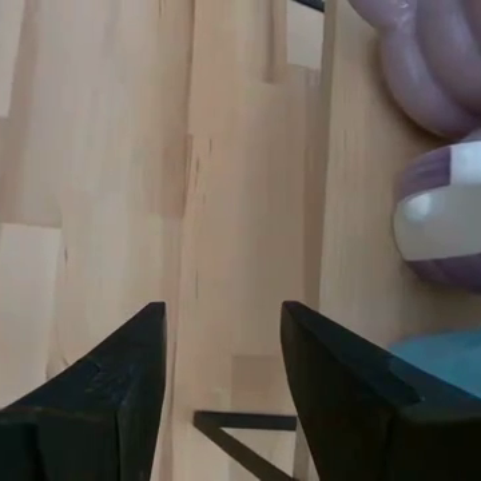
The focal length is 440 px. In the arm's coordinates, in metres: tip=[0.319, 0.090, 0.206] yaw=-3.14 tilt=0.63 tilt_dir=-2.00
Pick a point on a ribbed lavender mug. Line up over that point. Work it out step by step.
Ribbed lavender mug: pixel (477, 54)
Spot straight below the gripper: (112, 327)
Offset right in the image ≈ 0.128 m
Offset up in the image ≈ 0.116 m
Image right, in the arm's axes = (cos(yaw), sin(yaw)) = (cos(-3.14), sin(-3.14)) = (-1.000, -0.002)
Image up, in the arm's axes = (-sin(yaw), cos(yaw)) = (0.002, -1.000)
Move = offset right × image right + offset up × image up = 0.128 × (-1.000, -0.002) + 0.116 × (0.002, -1.000) = (-0.128, -0.116) m
New position = tip + move = (0.319, 0.090) + (-0.128, -0.116) = (0.191, -0.026) m
Distance to move = √((-0.128)² + (-0.116)²) = 0.173 m
Lined up before moving (within 0.02 m)? 0.173 ≥ 0.02, so no
